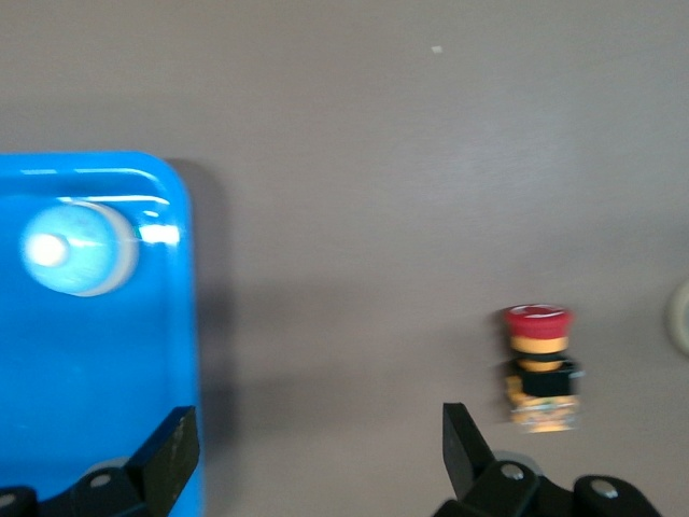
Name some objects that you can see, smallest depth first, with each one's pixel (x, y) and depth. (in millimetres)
red emergency stop button: [536, 321], 258 mm
blue plastic tray: [84, 381], 295 mm

